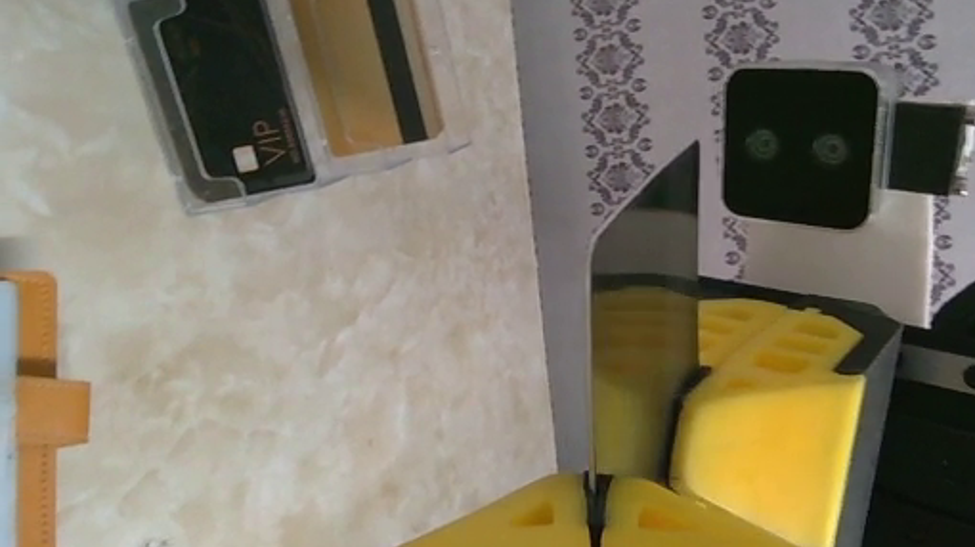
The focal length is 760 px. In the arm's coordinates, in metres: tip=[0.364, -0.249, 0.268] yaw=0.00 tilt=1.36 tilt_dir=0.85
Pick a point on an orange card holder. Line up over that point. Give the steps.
Orange card holder: at (54, 408)
Spot straight below the gripper: left of the image
Offset right in the image ≈ 0.091 m
Offset up in the image ≈ 0.036 m
Image right, in the arm's axes = (cos(yaw), sin(yaw)) = (cos(0.00), sin(0.00)) = (1.000, 0.000)
Image up, in the arm's axes = (-sin(yaw), cos(yaw)) = (0.000, 1.000)
Move = offset right × image right + offset up × image up = 0.091 × (1.000, 0.000) + 0.036 × (0.000, 1.000) = (0.091, 0.036) m
Target = tip + move = (0.364, -0.249) + (0.091, 0.036) = (0.455, -0.213) m
Distance to move = √(0.091² + 0.036²) = 0.098 m
Already lined up (within 0.02 m)? 0.098 ≥ 0.02, so no
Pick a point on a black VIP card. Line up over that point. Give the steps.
Black VIP card: at (218, 60)
Spot straight below the gripper: left of the image
Offset right in the image ≈ 0.115 m
Offset up in the image ≈ 0.189 m
Image right, in the arm's axes = (cos(yaw), sin(yaw)) = (cos(0.00), sin(0.00)) = (1.000, 0.000)
Image up, in the arm's axes = (-sin(yaw), cos(yaw)) = (0.000, 1.000)
Move = offset right × image right + offset up × image up = 0.115 × (1.000, 0.000) + 0.189 × (0.000, 1.000) = (0.115, 0.189) m
Target = tip + move = (0.364, -0.249) + (0.115, 0.189) = (0.479, -0.060) m
Distance to move = √(0.115² + 0.189²) = 0.221 m
Already lined up (within 0.02 m)? 0.221 ≥ 0.02, so no
